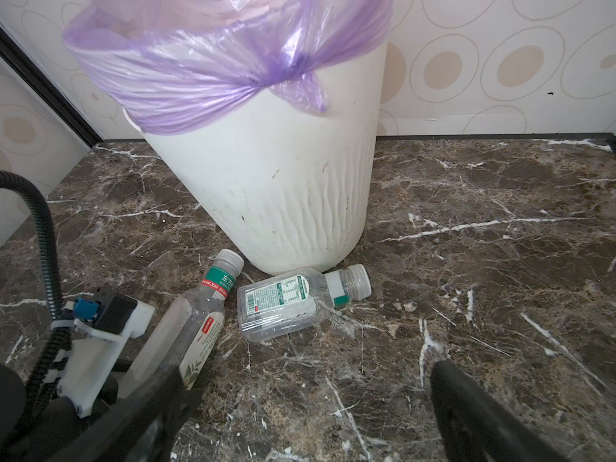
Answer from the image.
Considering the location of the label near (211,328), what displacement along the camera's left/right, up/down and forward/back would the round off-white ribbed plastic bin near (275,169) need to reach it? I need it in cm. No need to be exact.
9 centimetres left / 16 centimetres down / 12 centimetres forward
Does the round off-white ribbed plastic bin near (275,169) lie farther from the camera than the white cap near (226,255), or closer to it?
closer
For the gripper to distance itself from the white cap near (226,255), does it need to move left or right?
right
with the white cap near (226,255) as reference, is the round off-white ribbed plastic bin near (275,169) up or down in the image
up
